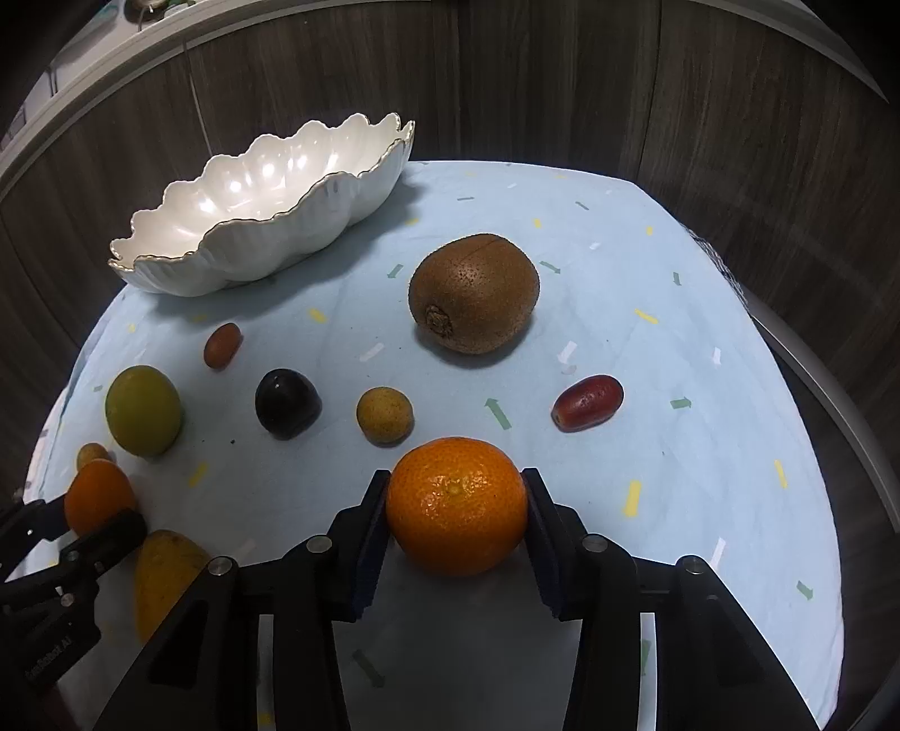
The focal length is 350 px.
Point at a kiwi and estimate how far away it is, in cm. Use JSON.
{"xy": [473, 290], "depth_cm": 13.3}
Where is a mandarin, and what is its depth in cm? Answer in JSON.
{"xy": [457, 501], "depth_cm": 9.0}
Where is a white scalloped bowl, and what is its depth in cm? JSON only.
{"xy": [260, 209], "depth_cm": 27.9}
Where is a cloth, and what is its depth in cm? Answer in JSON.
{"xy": [717, 478], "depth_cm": 11.6}
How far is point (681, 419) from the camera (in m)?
0.135
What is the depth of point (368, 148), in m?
0.274
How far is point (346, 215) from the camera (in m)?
0.187
